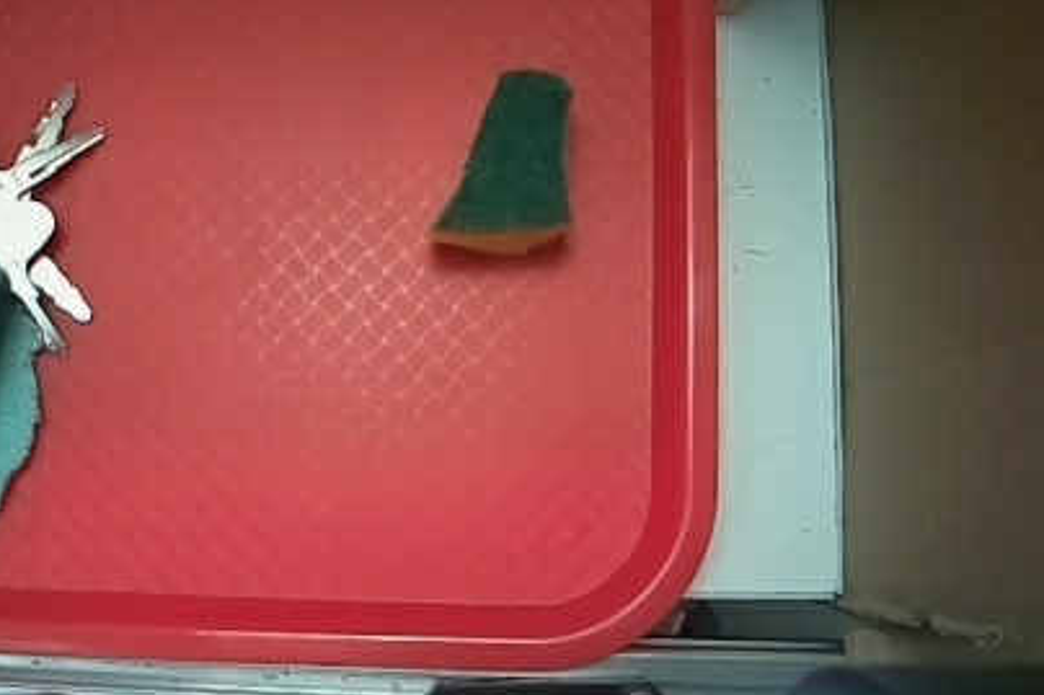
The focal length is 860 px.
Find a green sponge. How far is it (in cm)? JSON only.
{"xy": [507, 207], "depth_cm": 25.6}
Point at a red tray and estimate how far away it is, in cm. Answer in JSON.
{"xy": [342, 440], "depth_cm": 28.0}
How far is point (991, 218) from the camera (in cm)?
20.6
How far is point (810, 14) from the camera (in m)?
0.292
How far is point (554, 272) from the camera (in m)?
0.283
